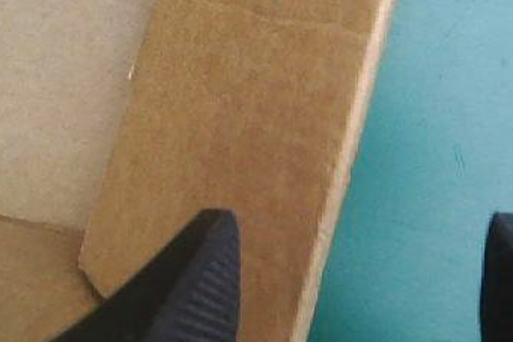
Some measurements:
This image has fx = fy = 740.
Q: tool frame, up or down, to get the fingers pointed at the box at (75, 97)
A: down
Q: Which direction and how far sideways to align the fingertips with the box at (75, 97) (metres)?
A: left 0.098 metres
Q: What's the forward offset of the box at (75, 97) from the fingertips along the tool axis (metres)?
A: about 0.135 metres
